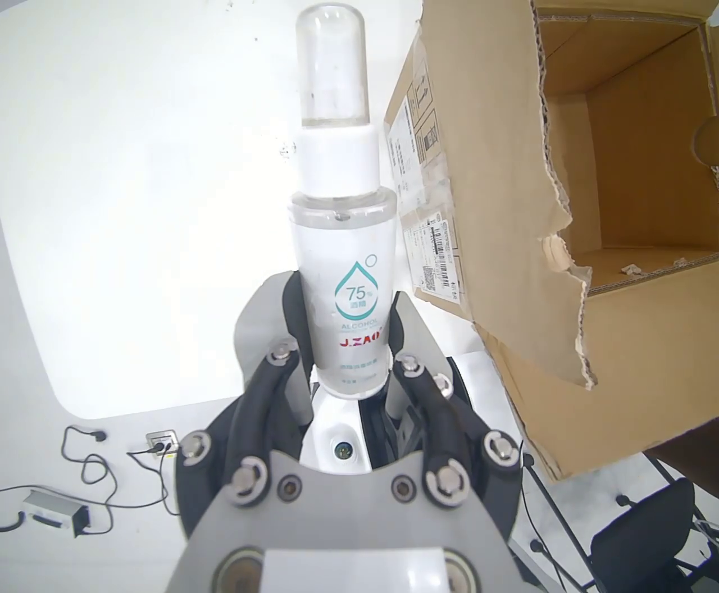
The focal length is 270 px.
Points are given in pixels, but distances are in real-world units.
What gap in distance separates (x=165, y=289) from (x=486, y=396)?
77.7 centimetres

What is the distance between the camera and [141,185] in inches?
13.05

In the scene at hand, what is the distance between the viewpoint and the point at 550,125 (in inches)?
13.72

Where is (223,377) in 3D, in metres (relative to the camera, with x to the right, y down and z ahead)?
(-0.181, 0.112, 0.381)

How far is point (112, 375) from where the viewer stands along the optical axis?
14.45 inches

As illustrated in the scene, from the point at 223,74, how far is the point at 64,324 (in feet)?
1.317

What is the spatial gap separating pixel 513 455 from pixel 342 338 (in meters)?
0.068

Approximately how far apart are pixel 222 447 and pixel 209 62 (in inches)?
17.27

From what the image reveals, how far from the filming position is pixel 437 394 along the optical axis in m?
0.080

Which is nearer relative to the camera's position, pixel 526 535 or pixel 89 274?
pixel 89 274

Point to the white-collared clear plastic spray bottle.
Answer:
(342, 265)

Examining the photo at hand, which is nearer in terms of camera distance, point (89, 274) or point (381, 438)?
point (89, 274)

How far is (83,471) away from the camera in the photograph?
987 millimetres

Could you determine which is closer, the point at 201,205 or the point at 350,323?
the point at 350,323

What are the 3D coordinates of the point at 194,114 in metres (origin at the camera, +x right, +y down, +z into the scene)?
(-0.197, -0.233, 0.324)

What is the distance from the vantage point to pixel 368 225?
0.090 metres

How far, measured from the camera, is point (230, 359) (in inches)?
14.85

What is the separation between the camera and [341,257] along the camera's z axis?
9.4 cm
